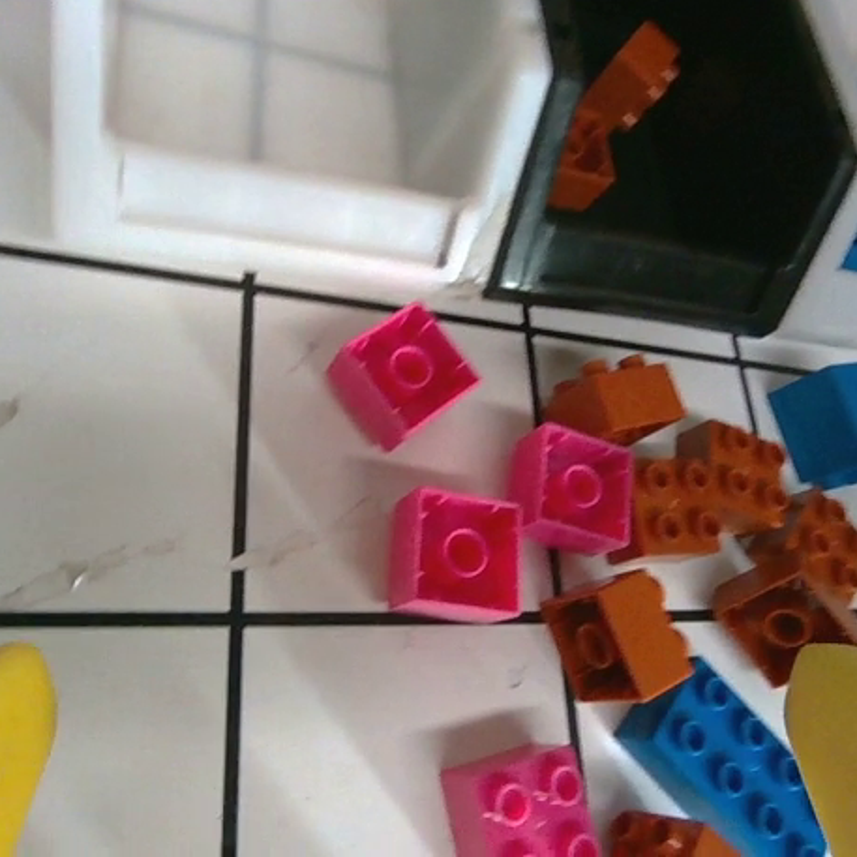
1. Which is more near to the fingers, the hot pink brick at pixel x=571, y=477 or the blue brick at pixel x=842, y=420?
hot pink brick
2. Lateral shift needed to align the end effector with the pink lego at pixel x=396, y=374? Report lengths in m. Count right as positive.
-0.005
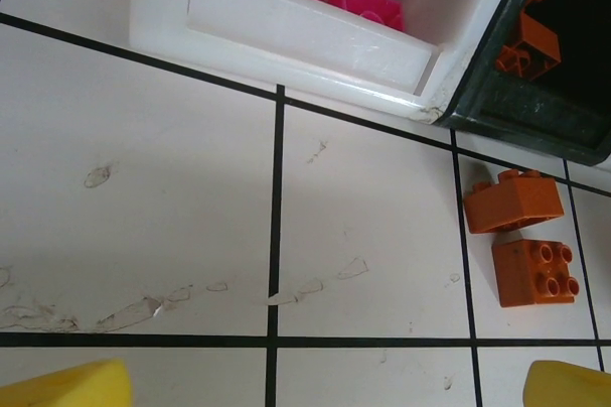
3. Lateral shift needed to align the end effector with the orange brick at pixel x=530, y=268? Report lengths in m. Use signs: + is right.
+0.098
